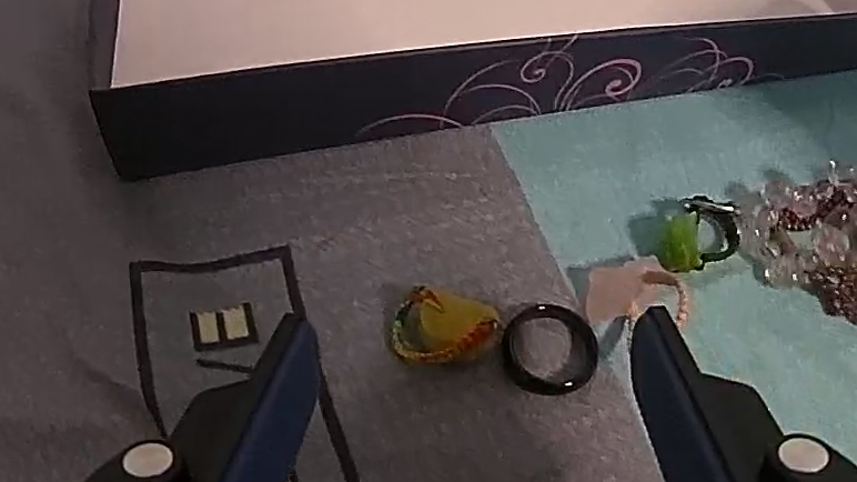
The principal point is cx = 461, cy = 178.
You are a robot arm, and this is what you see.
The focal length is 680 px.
Question: I need the 3D location of the yellow-green charm in the camera's coordinate frame (x right, y down, z forward). What is it in cm?
Answer: (-0.7, 3.7, 14.3)

